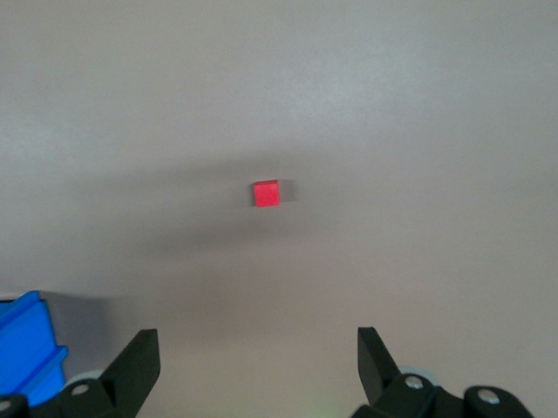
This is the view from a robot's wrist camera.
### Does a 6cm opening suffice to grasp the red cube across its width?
Yes

